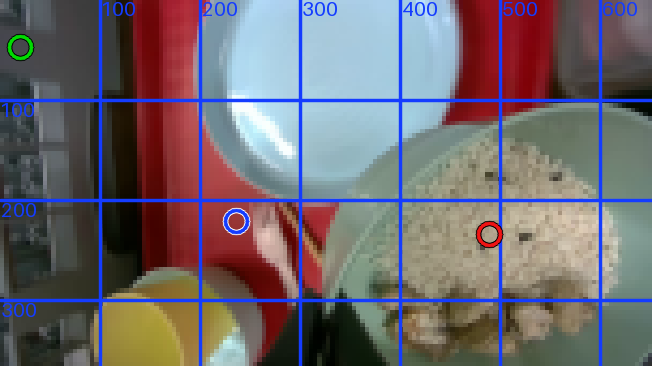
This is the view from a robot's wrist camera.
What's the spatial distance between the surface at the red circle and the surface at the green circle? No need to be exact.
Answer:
I get 320 mm.
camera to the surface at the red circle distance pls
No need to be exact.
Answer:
The surface at the red circle sits about 111 mm away.
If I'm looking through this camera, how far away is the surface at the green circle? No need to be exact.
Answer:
It's about 234 mm away.
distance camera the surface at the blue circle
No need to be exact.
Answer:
275 mm or so.
